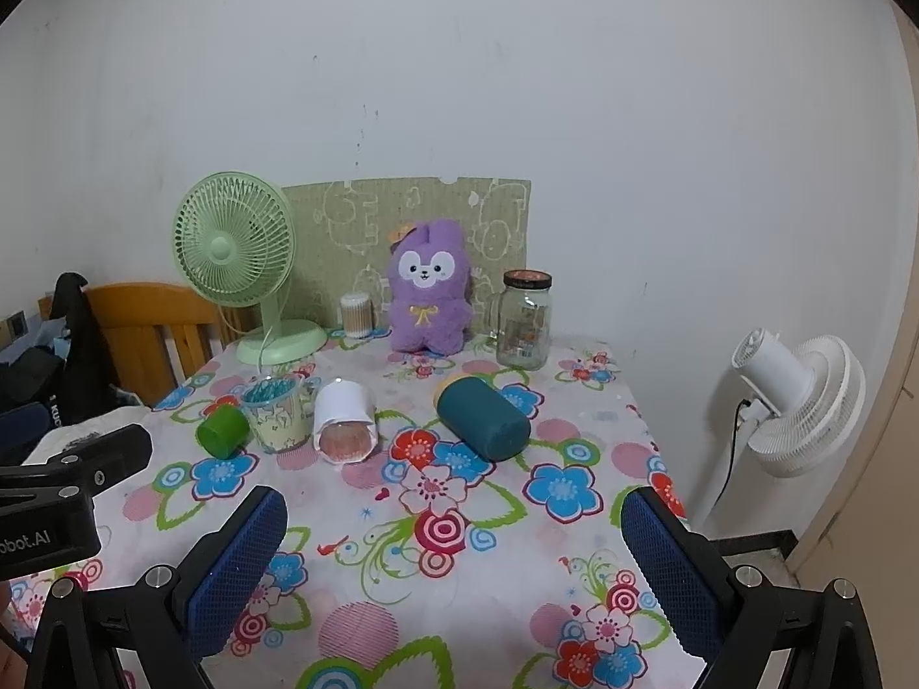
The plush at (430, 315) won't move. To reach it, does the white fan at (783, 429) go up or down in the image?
Up.
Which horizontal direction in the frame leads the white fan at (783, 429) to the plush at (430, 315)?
Left.
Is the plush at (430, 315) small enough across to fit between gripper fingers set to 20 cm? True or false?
True.
